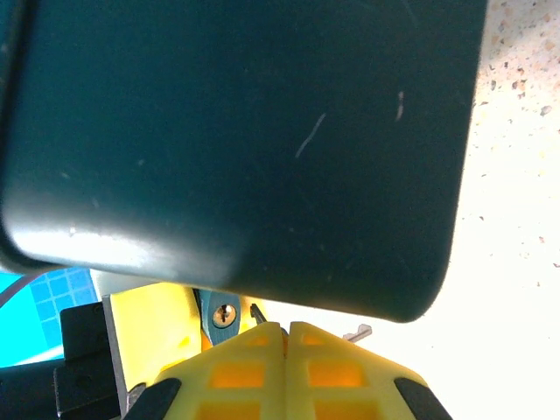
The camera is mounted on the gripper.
What's the depth of the padlock seen at (x=224, y=317) in this frame? No need to be exact.
about 4 inches
Guess how far the key seen at (x=255, y=312) is from the lens. No need to be exact.
about 5 inches
How far does the camera sit from the spot at (x=165, y=307)? No need to be exact.
about 5 inches
What's the camera's distance to the spot at (x=96, y=248)? No need to be exact.
about 2 inches
depth of the spot at (x=150, y=370)
No need to be exact.
about 4 inches
Give me the depth of the spot at (x=139, y=355). No need to be exact.
about 4 inches
